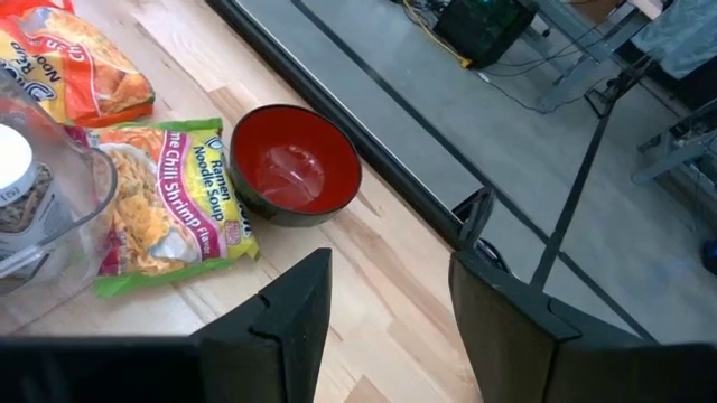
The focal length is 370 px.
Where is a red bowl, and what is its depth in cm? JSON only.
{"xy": [294, 166], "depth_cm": 33.7}
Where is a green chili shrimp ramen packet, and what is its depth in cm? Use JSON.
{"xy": [168, 202], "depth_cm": 27.3}
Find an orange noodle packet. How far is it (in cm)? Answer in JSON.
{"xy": [77, 67], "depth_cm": 29.6}
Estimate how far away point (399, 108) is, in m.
2.059
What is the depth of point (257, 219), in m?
0.336
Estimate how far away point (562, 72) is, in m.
3.204
